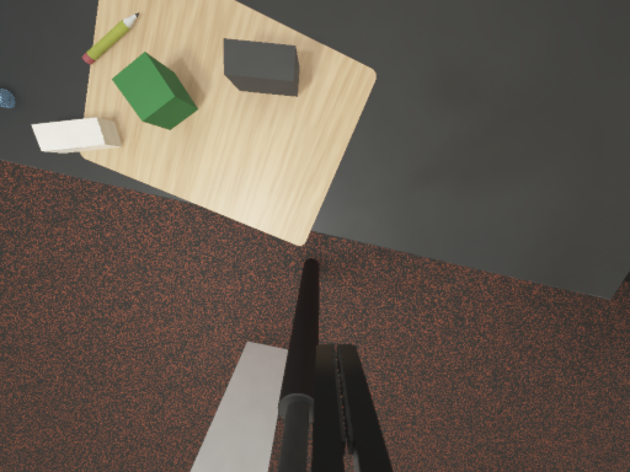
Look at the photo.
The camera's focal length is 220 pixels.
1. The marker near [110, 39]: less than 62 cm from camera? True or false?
true
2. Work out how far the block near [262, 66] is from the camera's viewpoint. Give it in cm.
around 27.9 cm
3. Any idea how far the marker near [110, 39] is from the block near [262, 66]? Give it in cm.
around 24.0 cm
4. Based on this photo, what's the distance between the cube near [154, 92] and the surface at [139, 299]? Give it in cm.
around 147.1 cm
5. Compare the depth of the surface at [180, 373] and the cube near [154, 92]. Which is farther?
the surface at [180, 373]
